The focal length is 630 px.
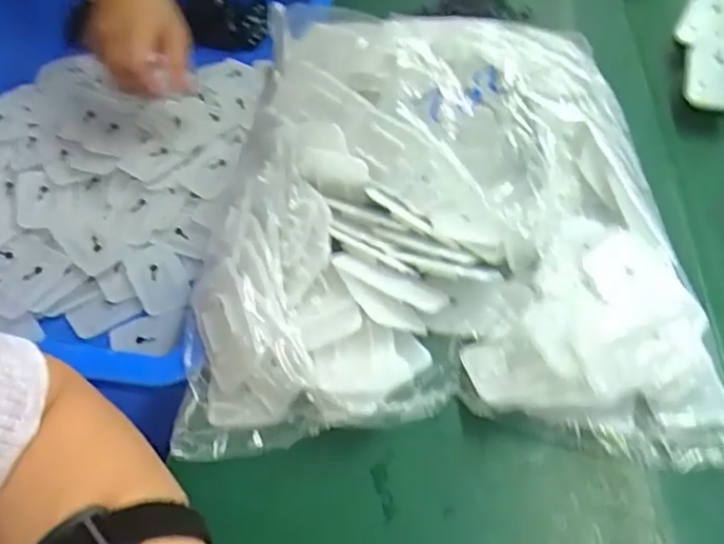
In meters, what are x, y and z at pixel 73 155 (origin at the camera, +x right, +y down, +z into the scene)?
(-0.272, -0.110, 0.589)

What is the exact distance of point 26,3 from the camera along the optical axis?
67.8 cm

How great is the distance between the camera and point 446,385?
1.112 ft

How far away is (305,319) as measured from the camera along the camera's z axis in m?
0.350

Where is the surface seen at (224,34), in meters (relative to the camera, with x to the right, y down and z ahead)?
(-0.166, -0.289, 0.751)

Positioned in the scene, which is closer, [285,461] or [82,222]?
[285,461]

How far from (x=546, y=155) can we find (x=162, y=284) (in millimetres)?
346

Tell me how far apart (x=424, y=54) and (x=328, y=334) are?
208 millimetres

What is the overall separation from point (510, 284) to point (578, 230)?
5.4 cm

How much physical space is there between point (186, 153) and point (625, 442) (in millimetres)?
465

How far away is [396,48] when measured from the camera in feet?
1.386

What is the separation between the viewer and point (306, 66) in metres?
0.424

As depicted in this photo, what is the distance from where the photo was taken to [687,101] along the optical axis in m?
0.461

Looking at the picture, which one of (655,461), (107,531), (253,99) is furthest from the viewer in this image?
(253,99)

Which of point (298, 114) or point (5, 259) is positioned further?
point (5, 259)

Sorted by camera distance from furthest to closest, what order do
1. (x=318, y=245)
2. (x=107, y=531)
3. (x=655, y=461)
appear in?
(x=318, y=245) > (x=655, y=461) > (x=107, y=531)

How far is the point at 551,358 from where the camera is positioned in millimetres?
321

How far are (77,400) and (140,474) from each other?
52 millimetres

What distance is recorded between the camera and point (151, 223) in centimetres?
57.4

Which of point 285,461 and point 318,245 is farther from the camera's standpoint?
point 318,245

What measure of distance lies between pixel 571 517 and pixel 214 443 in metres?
0.183

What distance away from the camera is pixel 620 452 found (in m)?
0.315

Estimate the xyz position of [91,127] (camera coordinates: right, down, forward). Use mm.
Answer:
(-264, -141, 608)
